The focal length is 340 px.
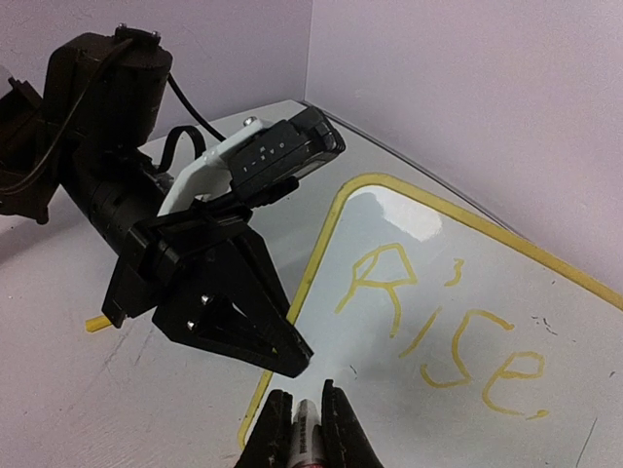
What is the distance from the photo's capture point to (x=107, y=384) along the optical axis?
0.249 m

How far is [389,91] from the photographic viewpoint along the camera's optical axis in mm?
568

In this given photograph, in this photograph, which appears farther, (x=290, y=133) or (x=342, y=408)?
(x=290, y=133)

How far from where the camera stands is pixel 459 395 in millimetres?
139

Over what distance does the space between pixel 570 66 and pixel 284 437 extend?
1.656ft

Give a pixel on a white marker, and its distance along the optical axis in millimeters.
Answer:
[308,426], 79 millimeters

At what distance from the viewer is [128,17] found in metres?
0.402

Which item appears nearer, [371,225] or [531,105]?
[371,225]

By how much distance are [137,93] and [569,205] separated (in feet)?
1.753

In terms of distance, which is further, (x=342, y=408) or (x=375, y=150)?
(x=375, y=150)

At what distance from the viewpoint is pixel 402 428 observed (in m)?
0.154

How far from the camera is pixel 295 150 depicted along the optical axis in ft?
0.456

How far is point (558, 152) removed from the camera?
373 millimetres

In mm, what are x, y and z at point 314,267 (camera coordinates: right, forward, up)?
(5, 166, -16)

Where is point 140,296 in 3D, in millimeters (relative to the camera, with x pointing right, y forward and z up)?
(-78, 146, -30)

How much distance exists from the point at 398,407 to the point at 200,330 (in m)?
0.115

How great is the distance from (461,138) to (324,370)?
47.1 cm

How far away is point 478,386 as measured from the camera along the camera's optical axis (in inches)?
5.32
